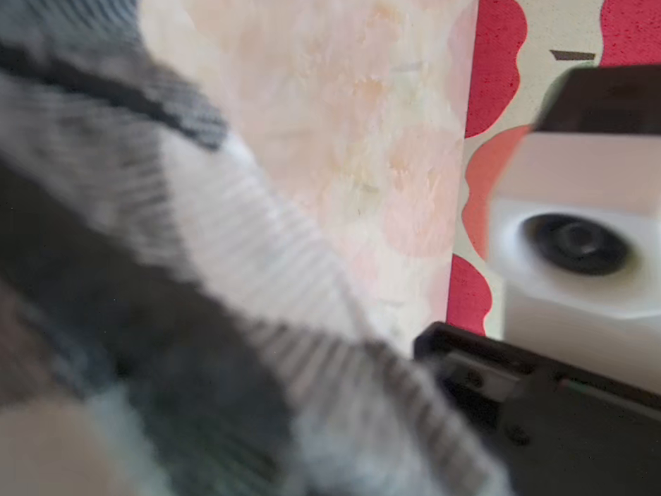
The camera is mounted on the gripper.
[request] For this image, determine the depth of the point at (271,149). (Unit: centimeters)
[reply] 24.0 cm
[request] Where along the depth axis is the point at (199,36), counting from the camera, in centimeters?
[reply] 18.0 cm
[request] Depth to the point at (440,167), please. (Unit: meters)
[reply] 0.561 m
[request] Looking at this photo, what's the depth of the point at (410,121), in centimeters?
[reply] 43.6 cm
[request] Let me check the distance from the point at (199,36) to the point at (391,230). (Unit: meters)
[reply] 0.277 m
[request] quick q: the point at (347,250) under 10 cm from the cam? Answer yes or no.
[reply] No
